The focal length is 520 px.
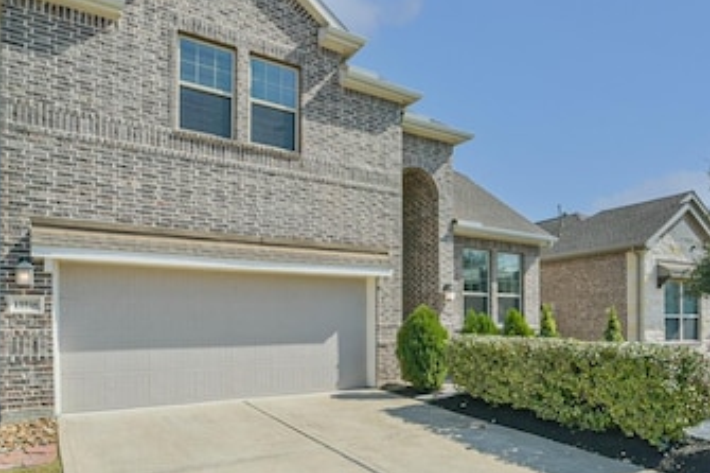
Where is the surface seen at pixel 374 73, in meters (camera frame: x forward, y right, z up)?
(11.71, 0.54, 3.32)

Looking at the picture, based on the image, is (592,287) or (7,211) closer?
(7,211)

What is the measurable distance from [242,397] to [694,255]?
15.5 metres

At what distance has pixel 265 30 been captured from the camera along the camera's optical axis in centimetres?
1073

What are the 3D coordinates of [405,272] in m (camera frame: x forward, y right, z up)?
(13.67, 1.43, -1.02)

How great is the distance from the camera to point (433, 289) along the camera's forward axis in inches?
510

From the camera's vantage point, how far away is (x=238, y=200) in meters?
9.92

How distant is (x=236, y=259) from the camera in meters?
9.39

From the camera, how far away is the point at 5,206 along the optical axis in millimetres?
8360

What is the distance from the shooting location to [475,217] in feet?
47.0

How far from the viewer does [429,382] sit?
9.53 meters

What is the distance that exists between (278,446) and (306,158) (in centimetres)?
591

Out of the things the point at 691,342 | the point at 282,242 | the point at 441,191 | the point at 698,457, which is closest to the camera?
the point at 698,457

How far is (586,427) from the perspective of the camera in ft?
20.7

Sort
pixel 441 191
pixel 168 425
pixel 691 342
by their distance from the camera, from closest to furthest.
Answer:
1. pixel 168 425
2. pixel 441 191
3. pixel 691 342

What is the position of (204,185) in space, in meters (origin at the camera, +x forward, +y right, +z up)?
(9.69, -2.44, 0.76)

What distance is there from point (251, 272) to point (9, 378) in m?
3.73

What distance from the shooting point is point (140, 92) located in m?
9.47

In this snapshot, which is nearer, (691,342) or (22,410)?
(22,410)

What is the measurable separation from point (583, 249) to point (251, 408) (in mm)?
13681

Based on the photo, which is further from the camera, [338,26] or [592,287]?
[592,287]

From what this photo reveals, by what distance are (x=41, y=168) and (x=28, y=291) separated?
1.78m

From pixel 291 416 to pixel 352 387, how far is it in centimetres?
275
